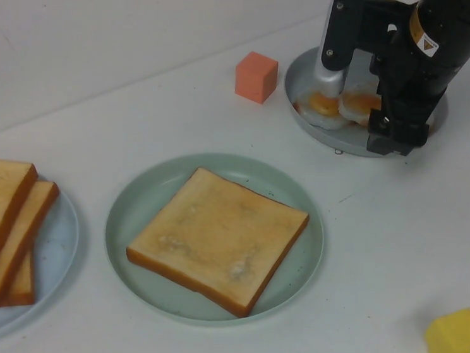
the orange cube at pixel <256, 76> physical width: 5 cm
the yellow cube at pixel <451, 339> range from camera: 43 cm
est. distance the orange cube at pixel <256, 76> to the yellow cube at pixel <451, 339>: 34 cm
